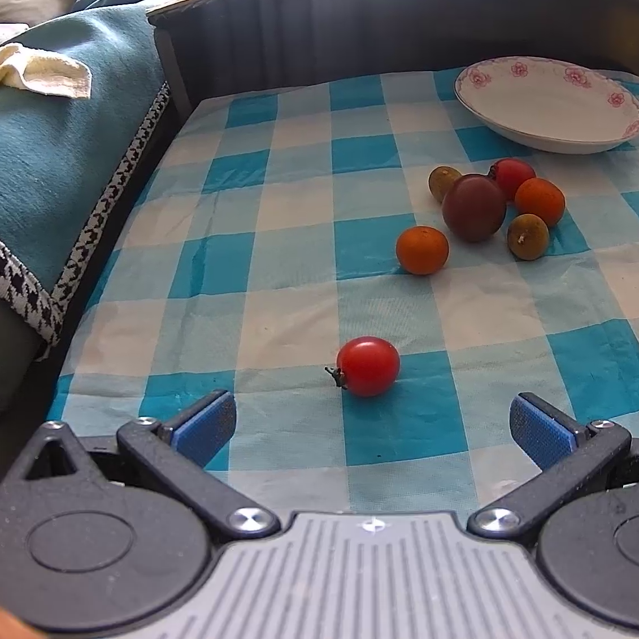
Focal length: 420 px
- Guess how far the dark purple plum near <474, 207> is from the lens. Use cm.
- 23.9 cm
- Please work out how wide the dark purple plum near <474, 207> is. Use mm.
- 39 mm
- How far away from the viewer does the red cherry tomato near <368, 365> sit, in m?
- 0.184 m
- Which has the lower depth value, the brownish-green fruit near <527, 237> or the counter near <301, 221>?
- the brownish-green fruit
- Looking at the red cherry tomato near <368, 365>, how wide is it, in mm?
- 28 mm
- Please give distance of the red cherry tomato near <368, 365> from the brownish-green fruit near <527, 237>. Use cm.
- 12.6 cm
